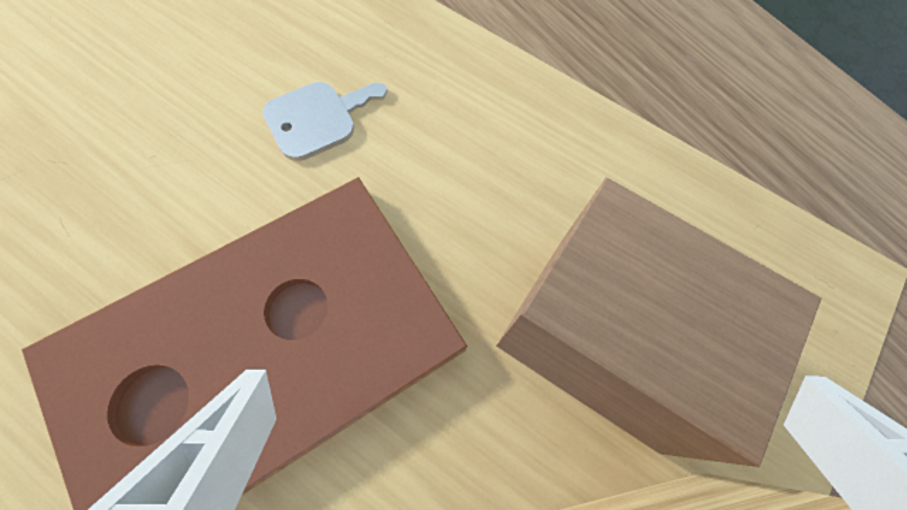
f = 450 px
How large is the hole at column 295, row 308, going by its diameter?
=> roughly 0.7 inches
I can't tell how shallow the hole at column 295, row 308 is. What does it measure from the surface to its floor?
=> roughly 0.2 inches
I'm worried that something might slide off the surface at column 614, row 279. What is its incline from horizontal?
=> roughly 0 deg
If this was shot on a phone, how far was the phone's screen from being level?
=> roughly 21 deg
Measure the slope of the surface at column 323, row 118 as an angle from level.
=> roughly 0 deg
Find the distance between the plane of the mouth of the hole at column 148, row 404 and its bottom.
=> roughly 0.2 inches
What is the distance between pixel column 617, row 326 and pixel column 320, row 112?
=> roughly 5.1 inches
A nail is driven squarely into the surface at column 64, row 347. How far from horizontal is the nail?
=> roughly 90 deg
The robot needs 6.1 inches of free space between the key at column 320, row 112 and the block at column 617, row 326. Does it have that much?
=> no
